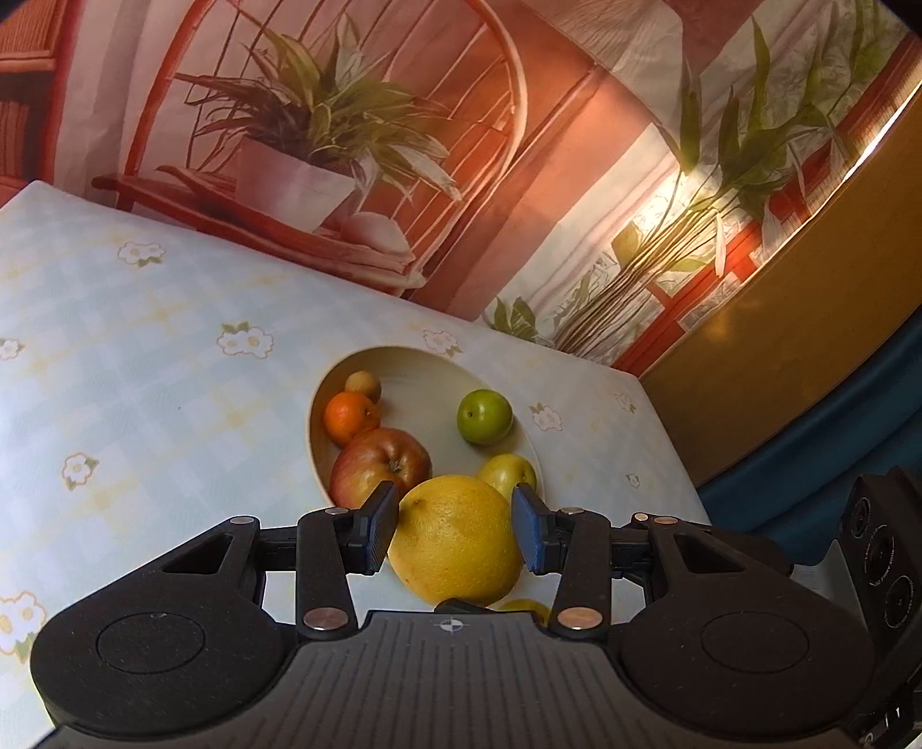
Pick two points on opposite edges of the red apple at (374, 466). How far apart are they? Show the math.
Real size ≈ 5.8 cm
Endpoints: (331, 477), (428, 453)
Size in the image = sqrt((428 - 331)^2 + (477 - 453)^2) = 100 px
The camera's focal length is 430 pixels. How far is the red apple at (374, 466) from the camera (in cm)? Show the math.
Distance from the camera = focal length * real size / size in the image = 430 * 5.8 / 100 = 24.9 cm
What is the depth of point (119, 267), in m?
0.265
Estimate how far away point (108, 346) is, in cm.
22.7
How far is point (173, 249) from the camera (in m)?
0.309
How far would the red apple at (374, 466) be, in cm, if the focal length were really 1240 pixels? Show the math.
Distance from the camera = focal length * real size / size in the image = 1240 * 5.8 / 100 = 71.9 cm
